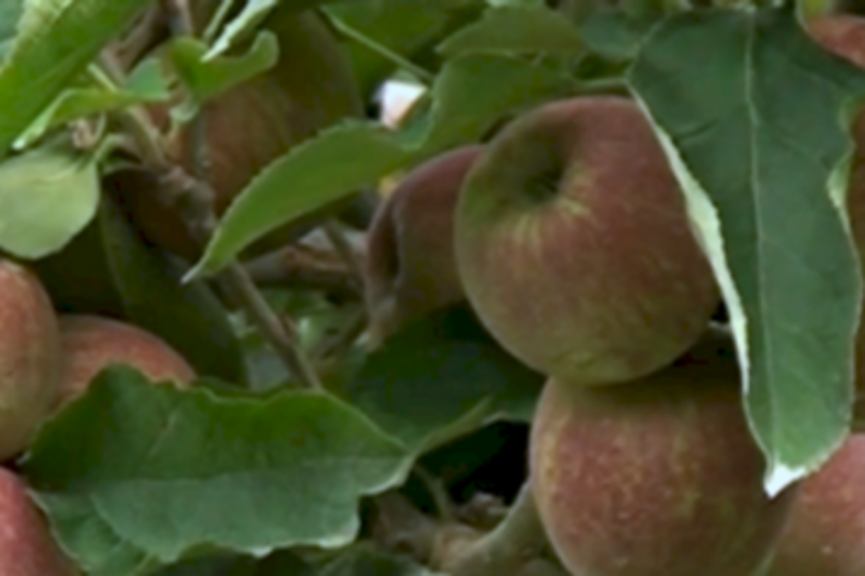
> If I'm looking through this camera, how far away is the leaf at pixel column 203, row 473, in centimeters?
127.8
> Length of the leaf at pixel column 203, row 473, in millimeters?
93
